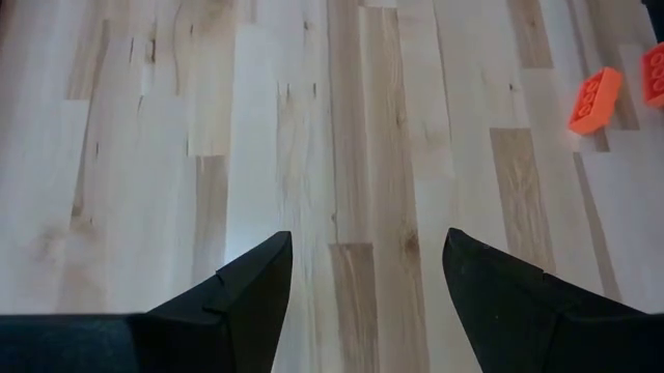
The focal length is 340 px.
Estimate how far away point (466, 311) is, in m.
0.091
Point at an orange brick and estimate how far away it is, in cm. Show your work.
Position in the image: (600, 88)
Edges: (586, 133), (607, 67)
Size in the image = √((607 - 586)² + (133 - 67)²) = 69 px
Actual size ≈ 6.9 cm
Depth = focal length · actual size / size in the image = 340 · 6.9 / 69 = 34.0 cm
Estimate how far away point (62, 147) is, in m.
0.301
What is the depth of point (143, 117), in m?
0.316
